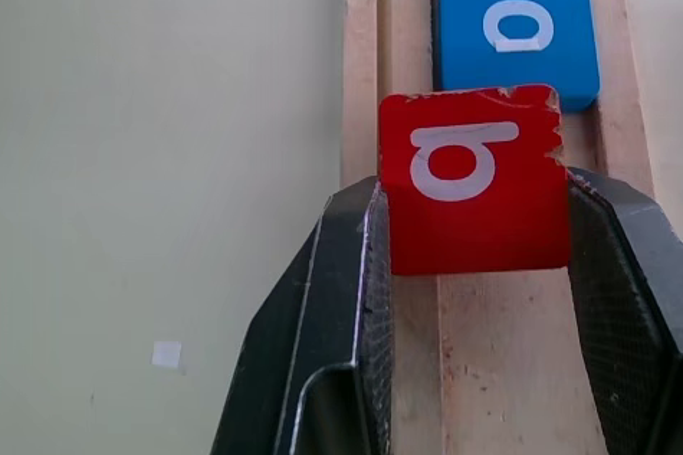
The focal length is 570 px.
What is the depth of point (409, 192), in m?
0.095
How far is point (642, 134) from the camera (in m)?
0.113
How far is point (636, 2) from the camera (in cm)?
12.4
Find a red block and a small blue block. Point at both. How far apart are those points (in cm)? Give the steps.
Red block: at (473, 174), depth ~ 9.5 cm
Small blue block: at (514, 19), depth ~ 11.4 cm
Difference in the image plane ~ 3.2 cm
Depth difference = 11.4 - 9.5 = 1.9 cm
Total distance = sqrt(difference in the image plane**2 + depth difference**2) = sqrt(3.2**2 + 1.9**2) = 3.7 cm
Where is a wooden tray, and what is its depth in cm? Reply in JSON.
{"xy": [495, 422], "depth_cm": 9.5}
